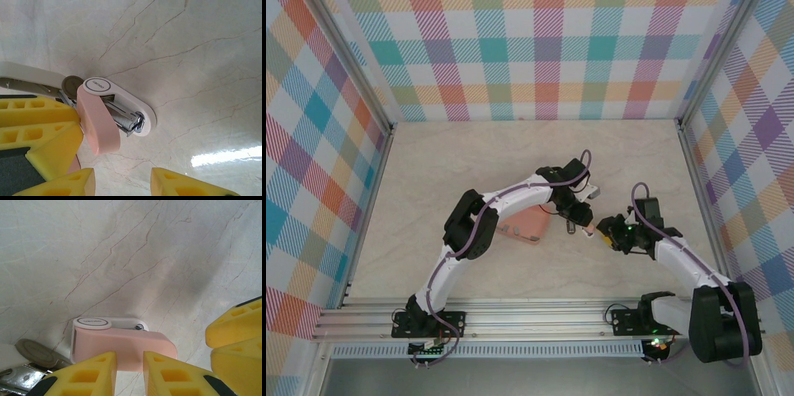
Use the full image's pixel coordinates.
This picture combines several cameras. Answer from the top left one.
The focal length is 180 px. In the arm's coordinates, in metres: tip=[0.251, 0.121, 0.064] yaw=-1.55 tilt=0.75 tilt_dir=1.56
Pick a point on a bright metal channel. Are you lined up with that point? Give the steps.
Bright metal channel: at (128, 119)
Spot straight below the gripper: (174, 133)
Offset right in the image ≈ -0.029 m
Offset up in the image ≈ 0.008 m
Image right, in the arm's axes = (cos(yaw), sin(yaw)) = (cos(-1.55), sin(-1.55)) = (0.021, -1.000)
Image up, in the arm's axes = (-sin(yaw), cos(yaw)) = (1.000, 0.021)
Move = offset right · image right + offset up · image up = -0.029 · (0.021, -1.000) + 0.008 · (1.000, 0.021) = (0.007, 0.029) m
New position = tip + move = (0.251, 0.121) + (0.007, 0.029) = (0.258, 0.150) m
Length of the move = √(0.007² + 0.029²) = 0.030 m
Lined up (within 0.02 m)? 0.030 ≥ 0.02, so no
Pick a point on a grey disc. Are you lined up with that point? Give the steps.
Grey disc: at (71, 83)
Spot straight below the gripper: (174, 133)
Offset right in the image ≈ -0.100 m
Offset up in the image ≈ 0.022 m
Image right, in the arm's axes = (cos(yaw), sin(yaw)) = (cos(-1.55), sin(-1.55)) = (0.021, -1.000)
Image up, in the arm's axes = (-sin(yaw), cos(yaw)) = (1.000, 0.021)
Move = offset right · image right + offset up · image up = -0.100 · (0.021, -1.000) + 0.022 · (1.000, 0.021) = (0.020, 0.100) m
New position = tip + move = (0.251, 0.121) + (0.020, 0.100) = (0.271, 0.221) m
Length of the move = √(0.020² + 0.100²) = 0.102 m
Lined up (within 0.02 m)? 0.102 ≥ 0.02, so no
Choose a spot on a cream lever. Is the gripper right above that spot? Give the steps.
Cream lever: at (21, 75)
Spot straight below the gripper: (174, 133)
Offset right in the image ≈ -0.114 m
Offset up in the image ≈ 0.035 m
Image right, in the arm's axes = (cos(yaw), sin(yaw)) = (cos(-1.55), sin(-1.55)) = (0.021, -1.000)
Image up, in the arm's axes = (-sin(yaw), cos(yaw)) = (1.000, 0.021)
Move = offset right · image right + offset up · image up = -0.114 · (0.021, -1.000) + 0.035 · (1.000, 0.021) = (0.033, 0.115) m
New position = tip + move = (0.251, 0.121) + (0.033, 0.115) = (0.284, 0.236) m
Length of the move = √(0.033² + 0.115²) = 0.120 m
Lined up (within 0.02 m)? 0.120 ≥ 0.02, so no
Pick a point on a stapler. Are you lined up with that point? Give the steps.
Stapler: at (97, 125)
Spot straight below the gripper: (174, 133)
Offset right in the image ≈ -0.030 m
Offset up in the image ≈ 0.015 m
Image right, in the arm's axes = (cos(yaw), sin(yaw)) = (cos(-1.55), sin(-1.55)) = (0.021, -1.000)
Image up, in the arm's axes = (-sin(yaw), cos(yaw)) = (1.000, 0.021)
Move = offset right · image right + offset up · image up = -0.030 · (0.021, -1.000) + 0.015 · (1.000, 0.021) = (0.014, 0.030) m
New position = tip + move = (0.251, 0.121) + (0.014, 0.030) = (0.265, 0.151) m
Length of the move = √(0.014² + 0.030²) = 0.033 m
Lined up (within 0.02 m)? 0.033 ≥ 0.02, so no
